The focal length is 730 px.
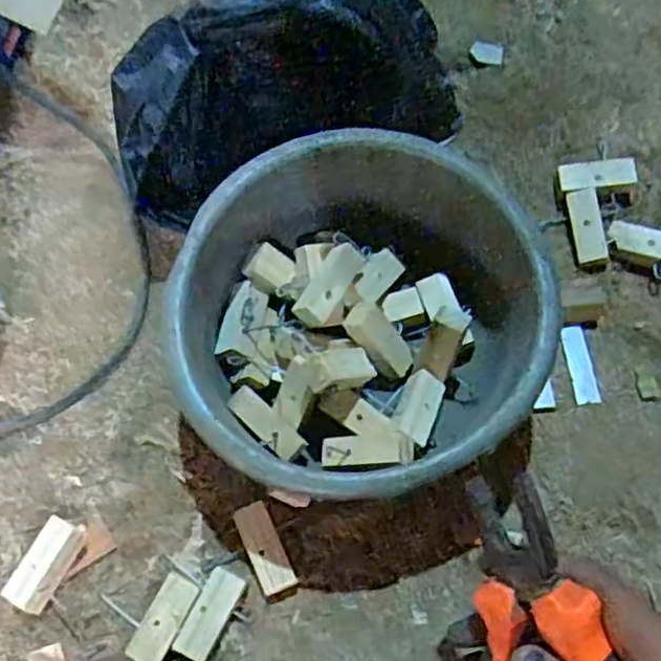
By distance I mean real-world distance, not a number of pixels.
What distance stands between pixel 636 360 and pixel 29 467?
39.5cm

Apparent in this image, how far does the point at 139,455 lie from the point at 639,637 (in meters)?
0.303

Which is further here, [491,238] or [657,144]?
[657,144]

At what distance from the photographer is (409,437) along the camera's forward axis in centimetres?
42.4

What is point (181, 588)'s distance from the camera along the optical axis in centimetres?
41.3

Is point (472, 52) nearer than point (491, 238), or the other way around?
point (491, 238)

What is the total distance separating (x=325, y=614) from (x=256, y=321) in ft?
0.599

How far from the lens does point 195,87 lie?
1.474 feet

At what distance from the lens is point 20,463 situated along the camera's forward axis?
0.452m

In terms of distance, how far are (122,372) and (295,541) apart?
15.7 cm

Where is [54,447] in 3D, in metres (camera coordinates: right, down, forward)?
(-0.173, 0.074, 0.454)

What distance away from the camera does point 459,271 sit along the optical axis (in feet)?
1.551

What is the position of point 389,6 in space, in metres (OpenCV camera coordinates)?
(0.034, -0.185, 0.428)

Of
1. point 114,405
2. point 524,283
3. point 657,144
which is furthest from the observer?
point 657,144

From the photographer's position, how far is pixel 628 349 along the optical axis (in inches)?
19.06

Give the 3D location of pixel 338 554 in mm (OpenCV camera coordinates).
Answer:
(5, 136, 435)

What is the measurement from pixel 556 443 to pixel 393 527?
11.7 cm

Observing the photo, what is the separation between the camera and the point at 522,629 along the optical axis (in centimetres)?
30.2

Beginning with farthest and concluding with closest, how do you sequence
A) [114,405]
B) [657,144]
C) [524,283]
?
[657,144]
[114,405]
[524,283]

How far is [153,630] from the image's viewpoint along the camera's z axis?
0.406m

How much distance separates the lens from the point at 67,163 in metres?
0.528

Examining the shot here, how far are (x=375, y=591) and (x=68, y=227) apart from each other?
0.322 m
